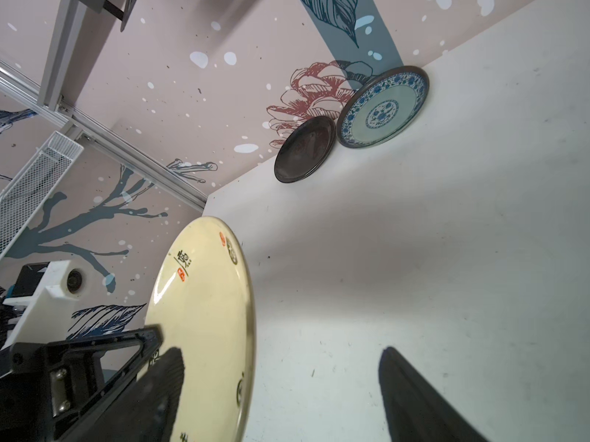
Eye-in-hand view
Input: If this photo were cropped to just its left half, would most of the cream plate near [200, 307] survive the crop?
Output: yes
Input: Does the part of the cream plate near [200, 307] fall inside the right half of the frame?
Output: no
Input: If the arm reached for the image centre instead of the blue-patterned plate near [384, 105], which way would it need to shift to reach the blue-patterned plate near [384, 105], left or right?
Output: right
